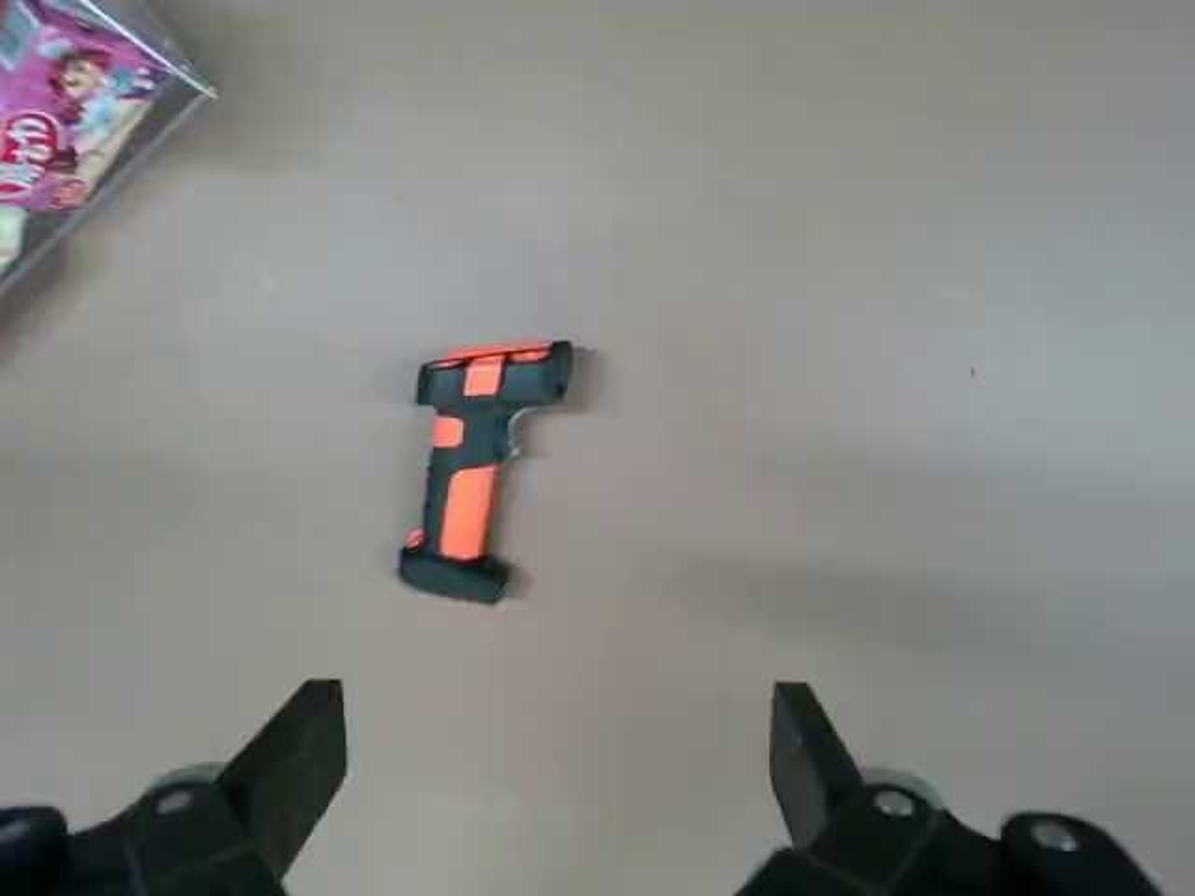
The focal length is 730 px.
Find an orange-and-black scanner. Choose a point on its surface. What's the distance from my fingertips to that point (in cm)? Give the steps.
Where the fingertips would meet: pixel (562, 693), depth ≈ 15.6 cm
Orange-and-black scanner: pixel (478, 387), depth ≈ 46.3 cm
Forward = object depth - fingertip depth = 46.3 - 15.6 = 30.7 cm
Right of the fingertips ≈ -6.9 cm
Down from the fingertips ≈ -9.6 cm
Total distance = √(forward² + right² + down²) = √(30.7² + (-6.9)² + (-9.6)²) = 32.9 cm
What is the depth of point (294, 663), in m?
0.561
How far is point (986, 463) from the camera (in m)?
0.513
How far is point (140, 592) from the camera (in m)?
0.563
